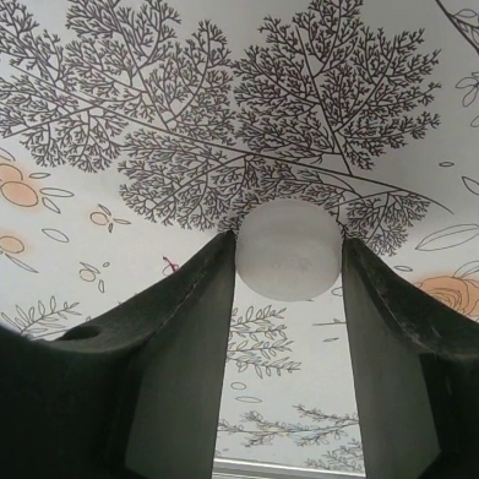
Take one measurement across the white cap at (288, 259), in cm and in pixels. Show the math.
Physical size ≈ 3.2 cm
Endpoints: (286, 300), (291, 199)
Size in pixels = √((291 - 286)² + (300 - 199)²) = 101 px
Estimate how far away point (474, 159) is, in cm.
13.2
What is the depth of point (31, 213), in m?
0.151
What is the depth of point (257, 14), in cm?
11.1
